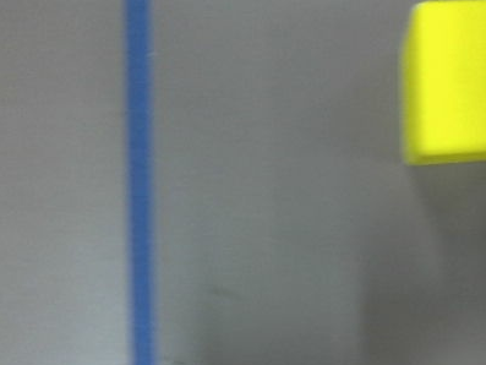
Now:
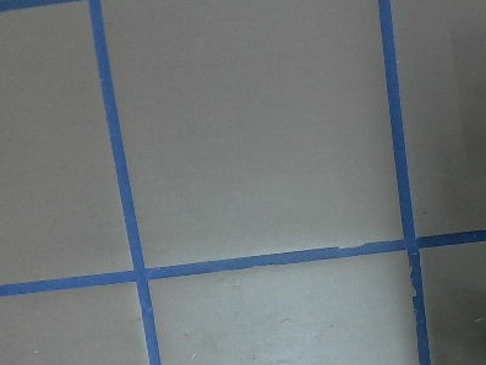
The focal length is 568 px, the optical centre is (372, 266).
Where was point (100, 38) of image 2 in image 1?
out of view
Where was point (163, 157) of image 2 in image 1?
out of view
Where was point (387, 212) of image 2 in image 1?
[101, 354]
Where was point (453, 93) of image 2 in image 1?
[257, 128]
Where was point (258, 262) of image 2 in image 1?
out of view
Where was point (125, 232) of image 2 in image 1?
out of view
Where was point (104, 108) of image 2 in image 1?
out of view
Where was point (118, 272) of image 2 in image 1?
out of view
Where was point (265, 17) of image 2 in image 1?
out of view
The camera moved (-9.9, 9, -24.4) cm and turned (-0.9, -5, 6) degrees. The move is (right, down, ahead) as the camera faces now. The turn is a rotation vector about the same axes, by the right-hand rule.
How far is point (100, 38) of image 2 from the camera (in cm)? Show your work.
Match in image 1: out of view, so can't triangulate
Depth by eye ~ 47.2 cm
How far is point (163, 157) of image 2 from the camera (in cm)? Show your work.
Match in image 1: out of view, so can't triangulate
Depth by eye ~ 48.4 cm
